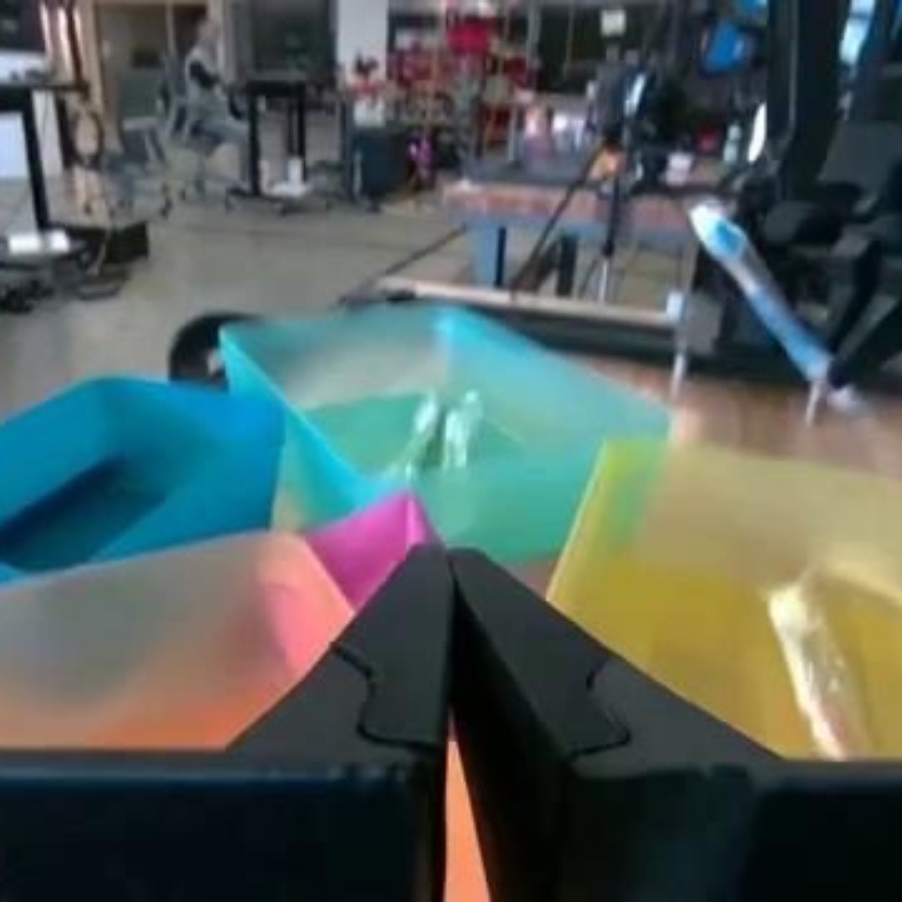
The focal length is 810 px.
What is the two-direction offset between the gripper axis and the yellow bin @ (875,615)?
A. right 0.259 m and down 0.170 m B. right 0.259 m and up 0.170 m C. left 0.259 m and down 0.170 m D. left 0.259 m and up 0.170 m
A
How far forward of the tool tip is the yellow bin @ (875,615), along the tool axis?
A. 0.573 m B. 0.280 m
B
